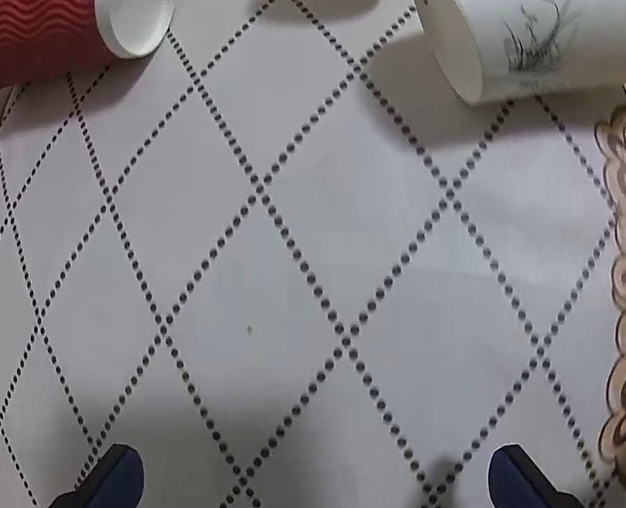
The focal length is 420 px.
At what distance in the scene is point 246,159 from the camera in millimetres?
157

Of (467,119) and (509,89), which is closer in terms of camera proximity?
(509,89)

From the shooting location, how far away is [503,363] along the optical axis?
12.8 centimetres

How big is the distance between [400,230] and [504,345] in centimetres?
5.3

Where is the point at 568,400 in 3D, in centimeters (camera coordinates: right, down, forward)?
(9.0, 4.8, 12.2)

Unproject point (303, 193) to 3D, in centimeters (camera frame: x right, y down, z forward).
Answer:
(-0.4, -2.2, 15.1)

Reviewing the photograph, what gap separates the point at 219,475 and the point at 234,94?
0.149 metres

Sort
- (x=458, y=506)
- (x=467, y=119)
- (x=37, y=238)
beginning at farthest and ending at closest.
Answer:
(x=37, y=238) > (x=467, y=119) > (x=458, y=506)

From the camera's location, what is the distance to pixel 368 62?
158mm

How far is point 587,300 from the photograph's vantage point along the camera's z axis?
12.7cm

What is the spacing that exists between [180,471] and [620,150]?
0.711ft

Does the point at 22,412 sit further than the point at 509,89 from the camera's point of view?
Yes

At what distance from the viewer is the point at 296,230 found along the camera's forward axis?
148mm

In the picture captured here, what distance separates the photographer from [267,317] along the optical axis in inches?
5.66

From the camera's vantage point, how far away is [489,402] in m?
0.126

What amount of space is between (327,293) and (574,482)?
11.5 cm

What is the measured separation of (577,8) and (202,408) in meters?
0.185

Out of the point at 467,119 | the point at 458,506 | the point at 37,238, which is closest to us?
the point at 458,506

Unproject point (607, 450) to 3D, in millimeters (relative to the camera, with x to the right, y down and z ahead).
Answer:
(109, 67, 115)

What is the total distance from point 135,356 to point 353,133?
118mm

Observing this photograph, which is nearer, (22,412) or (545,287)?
(545,287)

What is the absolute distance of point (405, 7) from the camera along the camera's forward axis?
0.162m

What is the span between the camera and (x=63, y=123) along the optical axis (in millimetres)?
180
